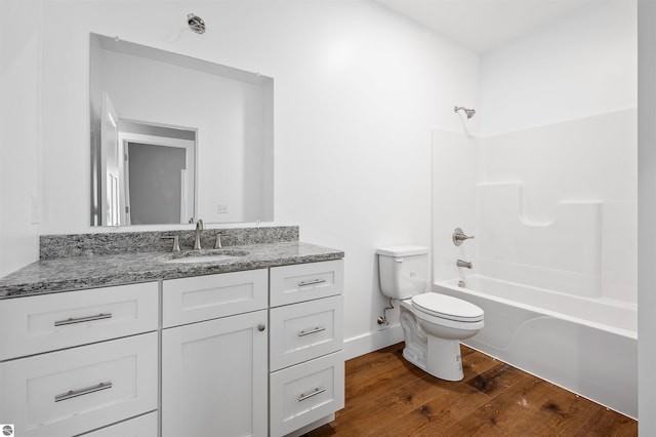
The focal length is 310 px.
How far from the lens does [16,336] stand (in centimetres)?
89

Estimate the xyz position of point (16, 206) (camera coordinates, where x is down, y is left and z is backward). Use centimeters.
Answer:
(-4, 114, -112)

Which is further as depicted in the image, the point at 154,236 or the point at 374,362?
the point at 374,362

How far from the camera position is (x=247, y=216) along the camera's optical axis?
6.01ft

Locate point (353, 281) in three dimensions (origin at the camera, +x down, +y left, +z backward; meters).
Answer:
(0.47, -0.19, -2.27)

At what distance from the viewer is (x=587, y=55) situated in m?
2.38

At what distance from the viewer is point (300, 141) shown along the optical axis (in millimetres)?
2020

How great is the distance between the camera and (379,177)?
95.0 inches

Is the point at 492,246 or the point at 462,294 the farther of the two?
the point at 492,246

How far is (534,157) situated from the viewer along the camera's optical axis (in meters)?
2.68

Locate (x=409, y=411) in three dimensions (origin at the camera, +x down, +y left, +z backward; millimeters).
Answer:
(1060, -447, -1685)

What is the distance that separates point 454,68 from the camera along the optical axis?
288 centimetres

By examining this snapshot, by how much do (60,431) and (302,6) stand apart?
7.84 feet

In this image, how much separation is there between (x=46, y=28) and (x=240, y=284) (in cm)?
141

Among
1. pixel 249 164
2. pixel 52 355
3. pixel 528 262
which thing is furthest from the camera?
pixel 528 262

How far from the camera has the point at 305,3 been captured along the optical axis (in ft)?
6.61

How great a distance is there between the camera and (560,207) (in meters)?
2.49

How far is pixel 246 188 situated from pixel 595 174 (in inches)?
100

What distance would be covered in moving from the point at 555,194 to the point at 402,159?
1.29 m

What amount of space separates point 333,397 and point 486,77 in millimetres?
3173

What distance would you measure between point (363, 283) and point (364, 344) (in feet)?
1.50

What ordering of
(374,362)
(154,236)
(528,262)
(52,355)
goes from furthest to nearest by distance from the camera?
(528,262) → (374,362) → (154,236) → (52,355)
